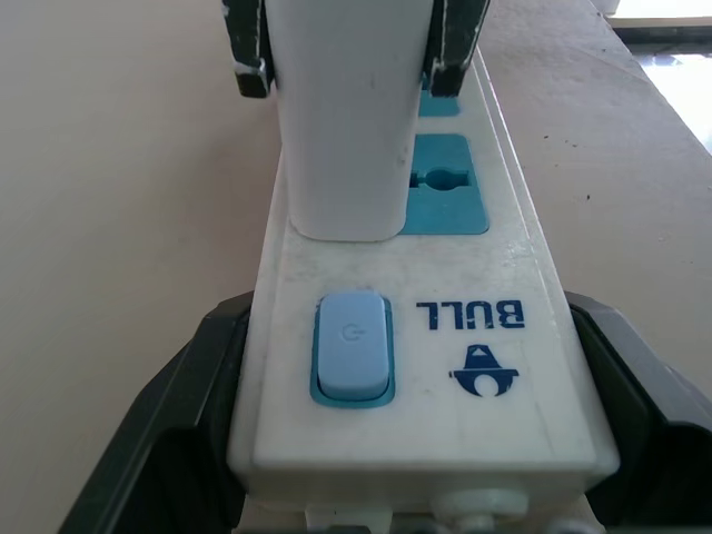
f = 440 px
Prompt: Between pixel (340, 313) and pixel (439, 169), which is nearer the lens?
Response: Pixel (340, 313)

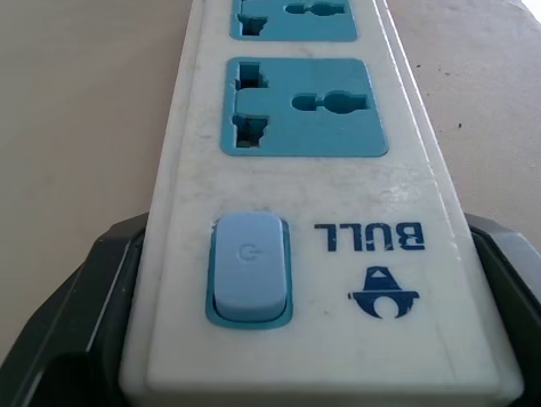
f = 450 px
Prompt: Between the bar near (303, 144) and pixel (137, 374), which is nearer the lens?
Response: Pixel (137, 374)

